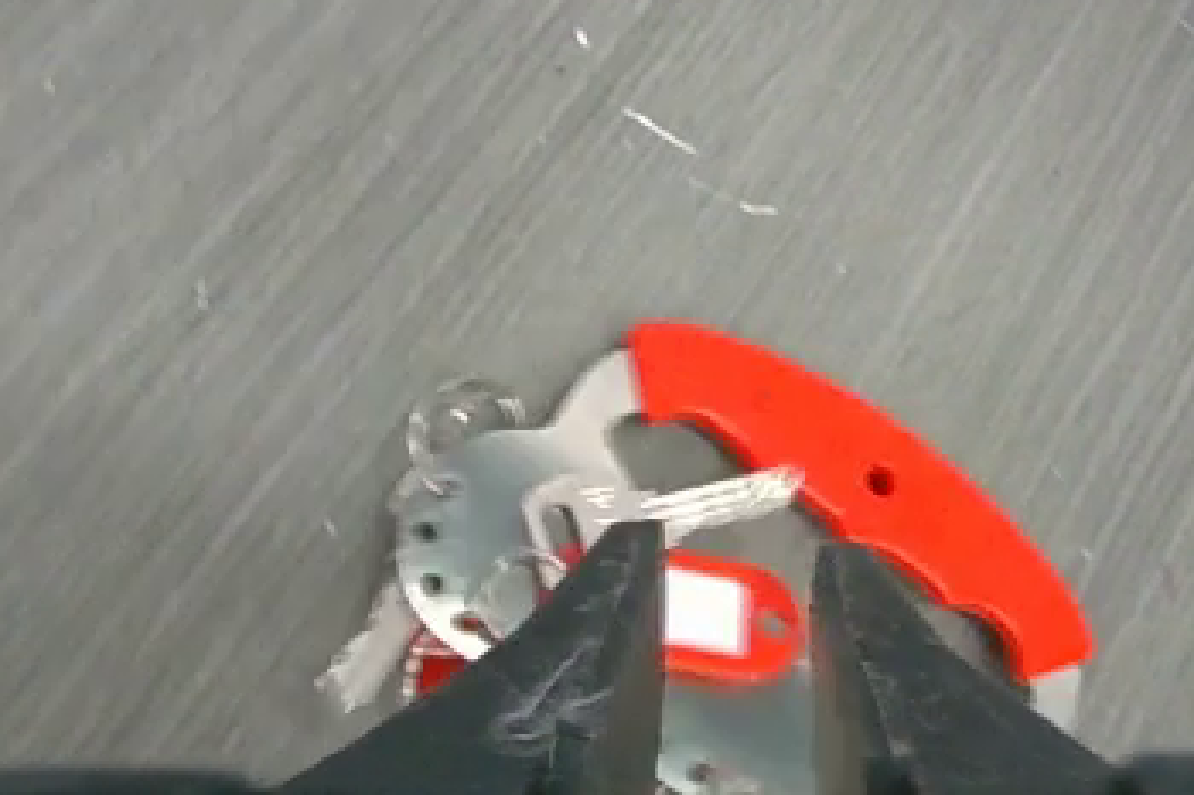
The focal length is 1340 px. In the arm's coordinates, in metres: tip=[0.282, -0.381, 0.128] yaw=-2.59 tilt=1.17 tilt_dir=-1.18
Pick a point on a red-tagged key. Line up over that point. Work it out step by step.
Red-tagged key: at (718, 615)
Going straight down, the gripper lands at: (529, 635)
Offset right in the picture ≈ 0.032 m
Offset up in the picture ≈ 0.004 m
Picture right, in the arm's axes = (cos(yaw), sin(yaw)) = (cos(-2.59), sin(-2.59)) = (-0.852, -0.524)
Picture up, in the arm's axes = (-sin(yaw), cos(yaw)) = (0.524, -0.852)
Move = offset right · picture right + offset up · picture up = 0.032 · (-0.852, -0.524) + 0.004 · (0.524, -0.852) = (-0.025, -0.020) m
Target = tip + move = (0.282, -0.381) + (-0.025, -0.020) = (0.257, -0.401) m
Length of the move = √((-0.025)² + (-0.020)²) = 0.032 m
Lined up already (within 0.02 m)? 0.032 ≥ 0.02, so no
